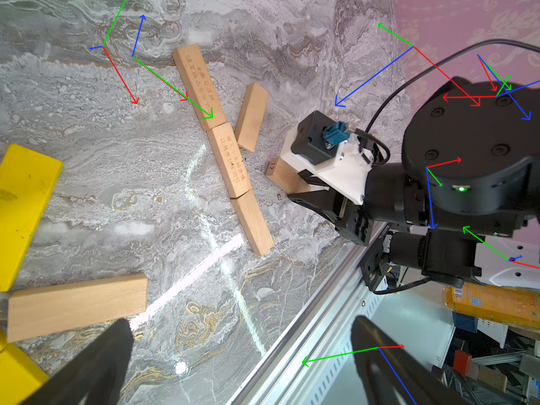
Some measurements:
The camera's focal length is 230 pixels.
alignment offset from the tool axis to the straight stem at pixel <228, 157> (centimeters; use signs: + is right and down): (-1.4, -1.3)
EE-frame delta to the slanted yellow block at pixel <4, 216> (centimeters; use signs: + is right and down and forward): (-15.8, -1.0, 6.7)
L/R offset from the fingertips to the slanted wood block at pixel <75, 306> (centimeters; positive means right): -12.7
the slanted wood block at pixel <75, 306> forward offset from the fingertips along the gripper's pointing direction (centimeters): 5.8
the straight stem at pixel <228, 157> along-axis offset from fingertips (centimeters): 17.8
